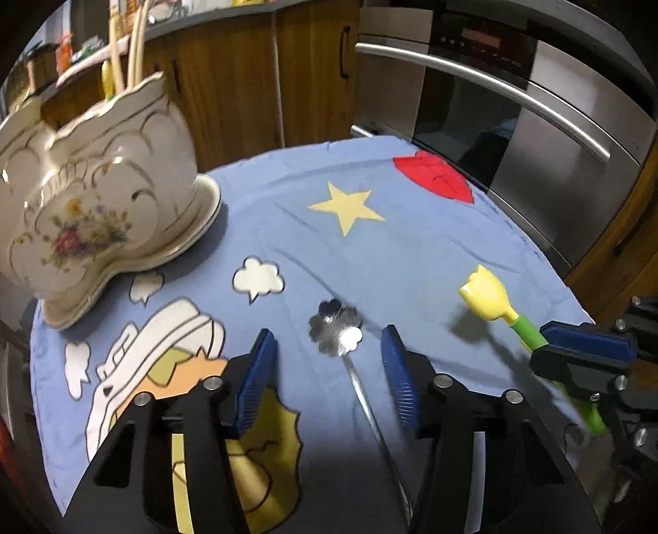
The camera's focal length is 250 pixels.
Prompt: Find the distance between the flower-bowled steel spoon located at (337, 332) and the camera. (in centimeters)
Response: The camera is 12.8 cm from the flower-bowled steel spoon located at (337, 332).

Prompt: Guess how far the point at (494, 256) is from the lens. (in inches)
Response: It's roughly 6.2 in from the lens.

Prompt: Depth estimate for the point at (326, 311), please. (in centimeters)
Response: The camera is 13.5 cm from the point at (326, 311).

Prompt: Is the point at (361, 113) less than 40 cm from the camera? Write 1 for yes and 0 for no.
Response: 0

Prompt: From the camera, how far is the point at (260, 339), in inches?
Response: It's about 4.2 in away.

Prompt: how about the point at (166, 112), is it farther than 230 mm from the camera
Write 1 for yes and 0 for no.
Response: 0

